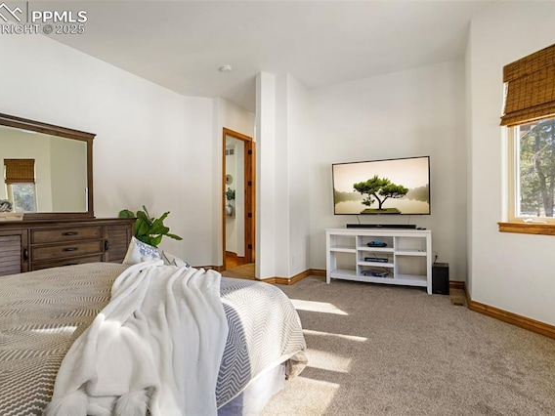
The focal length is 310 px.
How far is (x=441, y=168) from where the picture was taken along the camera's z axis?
3.97 metres

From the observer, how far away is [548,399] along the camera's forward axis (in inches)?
61.6

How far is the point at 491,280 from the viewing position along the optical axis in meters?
2.86

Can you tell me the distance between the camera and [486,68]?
2941 mm

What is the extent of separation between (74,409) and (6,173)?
3.17 metres

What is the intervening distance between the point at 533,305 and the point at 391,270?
5.82ft

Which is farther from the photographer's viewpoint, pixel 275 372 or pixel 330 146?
pixel 330 146

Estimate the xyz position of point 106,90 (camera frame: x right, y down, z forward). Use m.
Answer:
(-2.12, -1.47, 3.82)

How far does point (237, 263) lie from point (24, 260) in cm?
388

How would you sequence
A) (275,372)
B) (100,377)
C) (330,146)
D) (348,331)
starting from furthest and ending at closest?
1. (330,146)
2. (348,331)
3. (275,372)
4. (100,377)

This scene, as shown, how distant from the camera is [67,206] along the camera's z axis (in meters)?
3.35

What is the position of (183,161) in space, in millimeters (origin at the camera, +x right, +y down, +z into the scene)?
(-1508, -741, 4903)

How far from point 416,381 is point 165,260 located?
1.90 metres

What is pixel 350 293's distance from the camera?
12.1ft

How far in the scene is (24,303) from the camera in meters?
1.26

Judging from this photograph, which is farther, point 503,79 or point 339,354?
point 503,79

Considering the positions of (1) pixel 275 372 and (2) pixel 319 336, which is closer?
(1) pixel 275 372

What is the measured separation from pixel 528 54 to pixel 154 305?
11.2ft

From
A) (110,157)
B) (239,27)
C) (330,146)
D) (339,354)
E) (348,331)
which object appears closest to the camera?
(339,354)

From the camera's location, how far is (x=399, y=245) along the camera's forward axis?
413cm

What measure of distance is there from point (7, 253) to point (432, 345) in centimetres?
344

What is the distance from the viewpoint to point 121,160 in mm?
3993

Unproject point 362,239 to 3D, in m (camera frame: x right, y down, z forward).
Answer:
(1.18, 0.44, 4.27)
